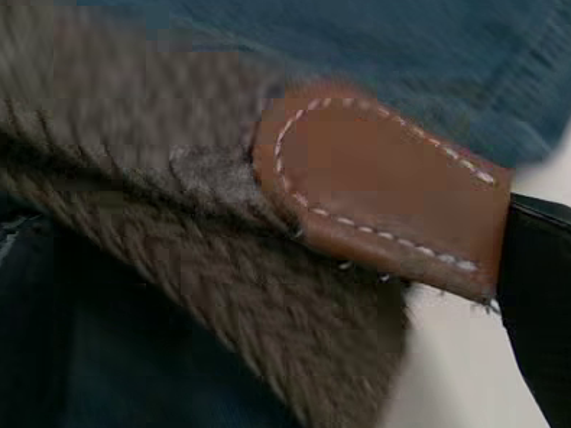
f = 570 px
(1) If I drew a straight line from the belt at (x=210, y=211) to the surface at (x=418, y=149), how long would it be?
[1] 6.8 cm [2] 3.4 cm [3] 13.5 cm
Solution: [2] 3.4 cm
(2) How far does the camera sit from the belt at (x=210, y=211)?
[1] 7.8 cm [2] 16.1 cm
Solution: [1] 7.8 cm
(3) Based on this photo, what's the distance between the surface at (x=29, y=23) and the surface at (x=535, y=7)?
[1] 16.3 cm [2] 8.0 cm
Solution: [1] 16.3 cm
(4) What's the depth of the surface at (x=258, y=234) in this frame?
[1] 4.8 cm [2] 8.1 cm
Solution: [2] 8.1 cm
